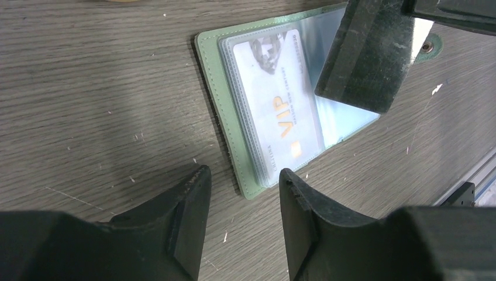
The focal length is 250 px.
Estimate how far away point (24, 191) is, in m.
0.11
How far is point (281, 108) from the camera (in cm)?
16.3
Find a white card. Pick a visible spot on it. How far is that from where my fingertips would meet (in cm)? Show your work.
Where the fingertips would meet: at (243, 172), depth ≈ 14.9 cm
White card: at (269, 58), depth ≈ 15.3 cm
Forward = object depth − fingertip depth = 15.3 − 14.9 = 0.4 cm
Right of the fingertips ≈ 1.6 cm
Down from the fingertips ≈ -6.9 cm
Distance = √(forward² + right² + down²) = √(0.4² + 1.6² + (-6.9)²) = 7.1 cm
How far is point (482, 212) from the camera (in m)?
0.03
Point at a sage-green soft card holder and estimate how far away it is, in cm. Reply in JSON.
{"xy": [207, 38], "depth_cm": 13.6}
